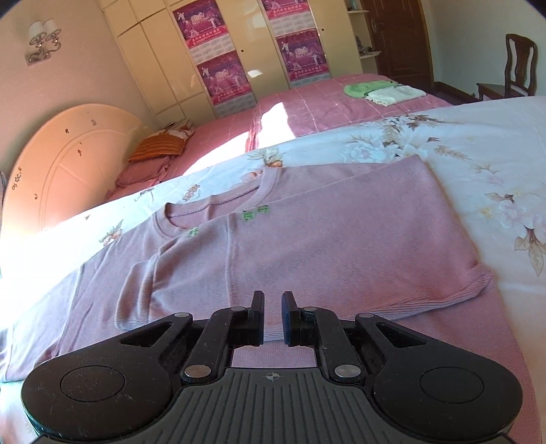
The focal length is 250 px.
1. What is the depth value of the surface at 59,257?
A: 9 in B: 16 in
B: 16 in
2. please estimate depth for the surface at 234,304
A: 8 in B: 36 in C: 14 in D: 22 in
A: 8 in
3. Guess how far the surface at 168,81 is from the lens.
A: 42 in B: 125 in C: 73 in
C: 73 in
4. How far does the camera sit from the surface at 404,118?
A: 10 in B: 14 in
B: 14 in
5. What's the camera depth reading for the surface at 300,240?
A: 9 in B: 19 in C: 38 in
A: 9 in
